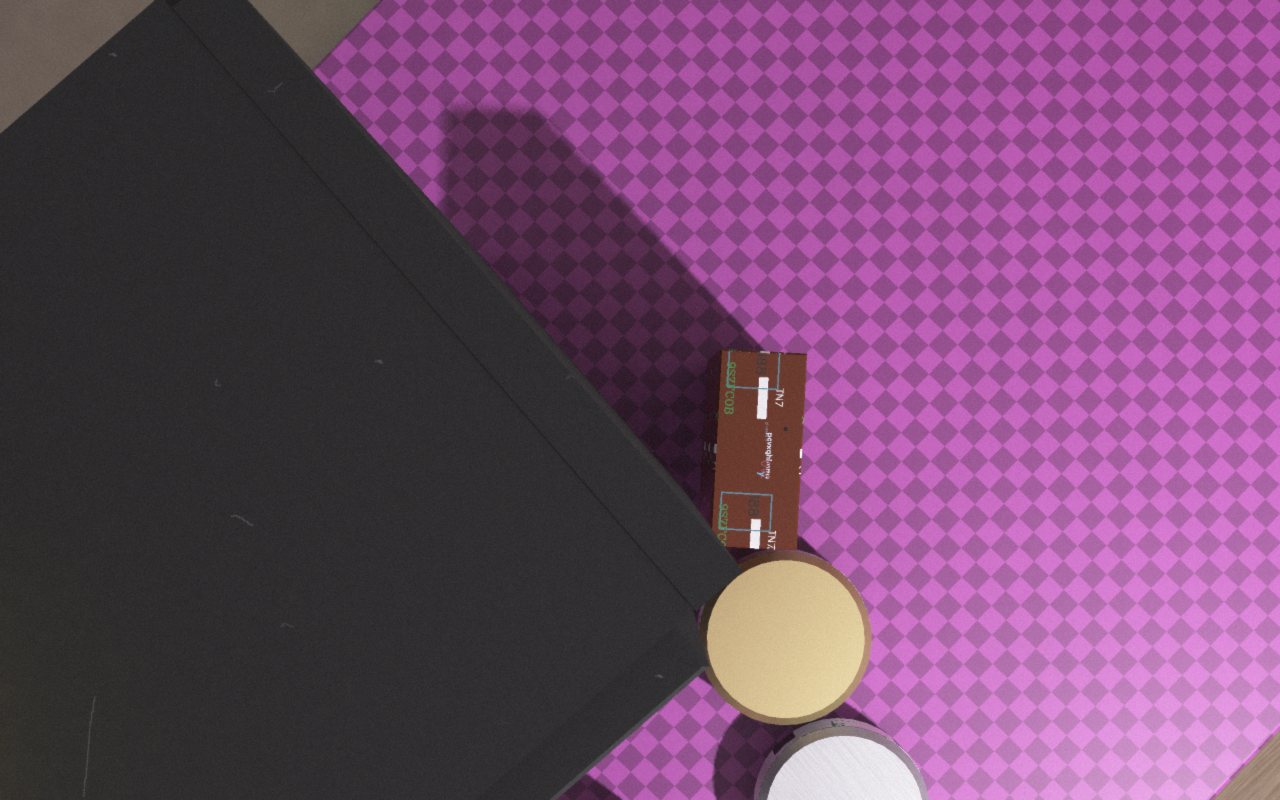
Query: The box @ (753, 447) and the can @ (786, 637): distance?
Options: 9.4 centimeters | 15.9 centimeters | 5.6 centimeters | 3.3 centimeters
Result: 15.9 centimeters
Query: What's the as-the-crow-flies distance from pixel (711, 422) to pixel (73, 779)?
Options: 86.6 centimeters | 51.8 centimeters
Result: 51.8 centimeters
Query: How do the can @ (786, 637) and the box @ (753, 447) compare, which is closer to the camera?
Options: the box | the can
Result: the box
Query: How far is pixel (709, 440) from where the picture was taken?
Options: 49.1 centimeters | 87.8 centimeters | 280.9 centimeters | 157.0 centimeters
Result: 87.8 centimeters
Query: whether pixel (382, 647) is farther from the viewer than pixel (711, 422)
Options: No | Yes
Result: No
Query: camera to pixel (73, 779) distance pls
Options: 56.0 centimeters | 37.2 centimeters | 24.7 centimeters | 16.4 centimeters
Result: 37.2 centimeters
Query: Work out whether pixel (980, 437) or pixel (358, 715) is the more distant one.
Options: pixel (358, 715) | pixel (980, 437)
Result: pixel (980, 437)
Query: Tell me the distance from the viewpoint to pixel (727, 693).
Options: 93.7 centimeters | 55.8 centimeters
Result: 93.7 centimeters
